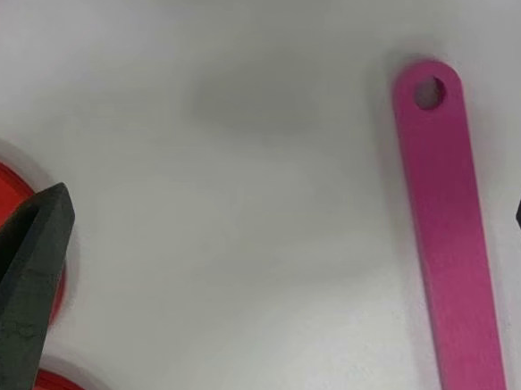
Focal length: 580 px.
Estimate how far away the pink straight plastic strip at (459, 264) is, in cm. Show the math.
True span ≈ 1.9 cm
Edge pixels: (422, 270), (487, 260)
Span in the image = √((487 - 422)² + (270 - 260)²) = 66 px
Depth = focal length × true span / span in the image = 580 × 1.9 / 66 = 16.7 cm
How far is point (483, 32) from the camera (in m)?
0.155
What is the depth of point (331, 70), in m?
0.158
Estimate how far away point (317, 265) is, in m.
0.173
